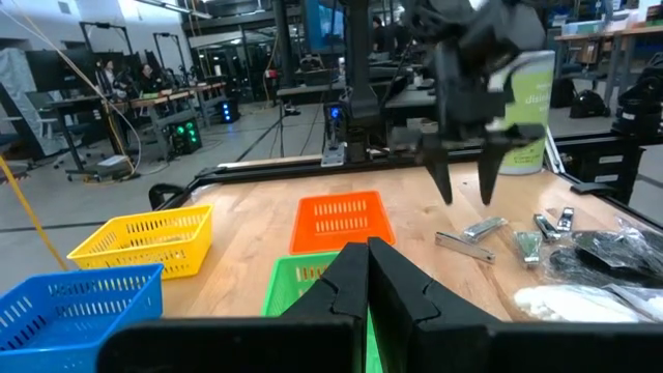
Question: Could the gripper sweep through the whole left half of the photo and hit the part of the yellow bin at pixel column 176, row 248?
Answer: yes

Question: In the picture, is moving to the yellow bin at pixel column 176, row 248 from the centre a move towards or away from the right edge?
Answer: away from

